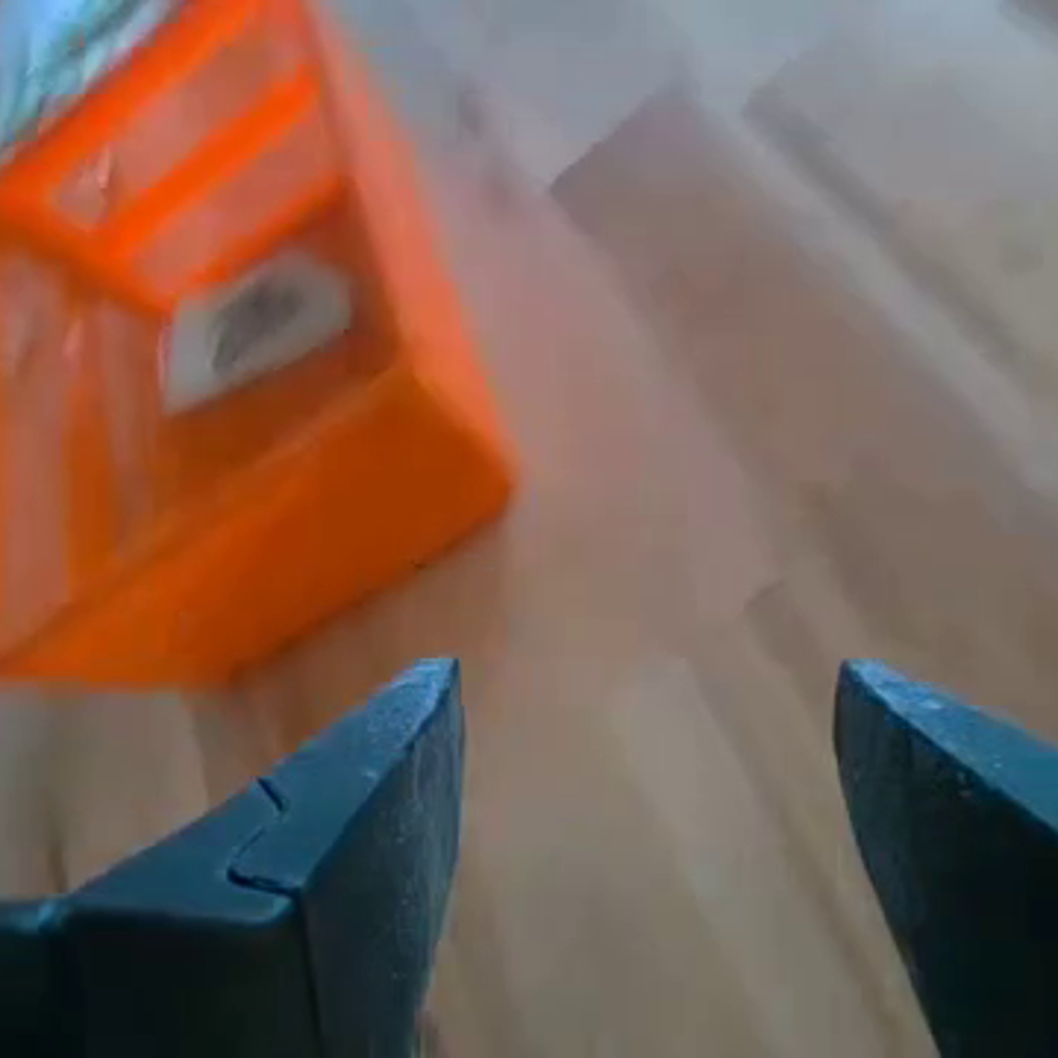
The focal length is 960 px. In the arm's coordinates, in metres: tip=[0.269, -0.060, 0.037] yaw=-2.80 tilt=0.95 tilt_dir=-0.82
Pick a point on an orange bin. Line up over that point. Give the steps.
Orange bin: pixel (160, 533)
Spot straight below the gripper: (793, 783)
Error right in the image ~ -0.082 m
Error up in the image ~ 0.038 m
Image right, in the arm's axes = (cos(yaw), sin(yaw)) = (cos(-2.80), sin(-2.80)) = (-0.942, -0.335)
Image up, in the arm's axes = (-sin(yaw), cos(yaw)) = (0.335, -0.942)
Move = error right * image right + error up * image up = -0.082 * (-0.942, -0.335) + 0.038 * (0.335, -0.942) = (0.090, -0.008) m
New position = tip + move = (0.269, -0.060) + (0.090, -0.008) = (0.359, -0.068) m
Length of the move = sqrt(0.090**2 + (-0.008)**2) = 0.090 m
Lined up to begin with (within 0.02 m)? 0.090 >= 0.02, so no
